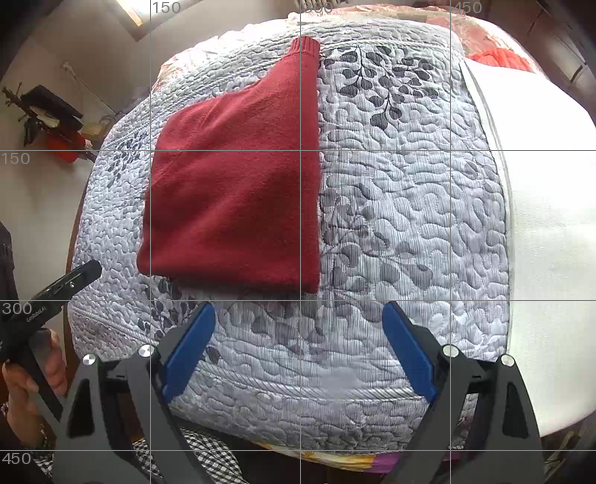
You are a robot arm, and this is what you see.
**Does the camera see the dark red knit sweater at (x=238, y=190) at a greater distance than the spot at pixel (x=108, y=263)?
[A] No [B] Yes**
A

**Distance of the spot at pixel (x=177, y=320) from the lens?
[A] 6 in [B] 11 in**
B

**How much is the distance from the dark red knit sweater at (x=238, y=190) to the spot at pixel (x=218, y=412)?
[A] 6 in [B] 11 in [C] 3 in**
B

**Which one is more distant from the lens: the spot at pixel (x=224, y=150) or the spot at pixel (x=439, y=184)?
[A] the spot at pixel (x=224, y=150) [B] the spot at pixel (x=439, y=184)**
A

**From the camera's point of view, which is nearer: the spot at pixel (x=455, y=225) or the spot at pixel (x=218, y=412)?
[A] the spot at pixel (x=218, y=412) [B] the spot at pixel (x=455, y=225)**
B

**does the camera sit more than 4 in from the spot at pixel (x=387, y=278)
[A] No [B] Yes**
B

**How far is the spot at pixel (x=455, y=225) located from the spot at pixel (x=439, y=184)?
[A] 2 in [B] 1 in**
A

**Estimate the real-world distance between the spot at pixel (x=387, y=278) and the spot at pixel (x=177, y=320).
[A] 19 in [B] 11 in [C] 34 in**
B

